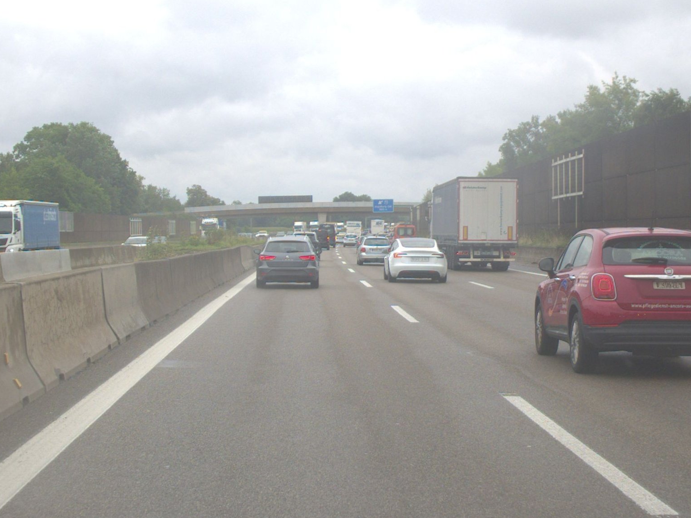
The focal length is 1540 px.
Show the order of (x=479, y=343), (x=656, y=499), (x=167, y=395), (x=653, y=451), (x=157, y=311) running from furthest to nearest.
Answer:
(x=157, y=311)
(x=479, y=343)
(x=167, y=395)
(x=653, y=451)
(x=656, y=499)

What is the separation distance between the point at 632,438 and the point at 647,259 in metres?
4.14

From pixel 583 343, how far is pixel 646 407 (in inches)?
180

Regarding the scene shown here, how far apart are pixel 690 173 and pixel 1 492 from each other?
54.4m

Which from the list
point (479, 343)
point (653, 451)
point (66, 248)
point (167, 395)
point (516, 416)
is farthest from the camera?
point (66, 248)

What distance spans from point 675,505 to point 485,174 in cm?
5572

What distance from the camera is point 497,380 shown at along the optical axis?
15.3 meters

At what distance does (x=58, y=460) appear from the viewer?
9822 millimetres

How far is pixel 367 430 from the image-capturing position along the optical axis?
1146cm

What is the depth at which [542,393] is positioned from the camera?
14.5 m

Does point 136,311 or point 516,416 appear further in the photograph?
point 136,311

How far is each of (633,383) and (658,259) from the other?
1.24 meters

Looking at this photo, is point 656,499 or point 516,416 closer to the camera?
point 656,499

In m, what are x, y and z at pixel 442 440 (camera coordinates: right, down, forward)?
(0.69, 1.27, 10.95)

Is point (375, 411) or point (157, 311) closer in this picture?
point (375, 411)

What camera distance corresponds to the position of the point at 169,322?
2381 cm

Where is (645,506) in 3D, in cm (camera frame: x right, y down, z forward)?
(162, 133, 837)

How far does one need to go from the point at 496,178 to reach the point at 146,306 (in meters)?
42.3

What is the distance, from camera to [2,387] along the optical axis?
12.0 meters

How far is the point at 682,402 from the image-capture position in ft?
44.7

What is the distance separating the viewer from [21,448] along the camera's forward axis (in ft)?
33.9

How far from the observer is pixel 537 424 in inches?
476

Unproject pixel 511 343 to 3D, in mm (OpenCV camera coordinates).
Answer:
(2207, 1115, 20594)
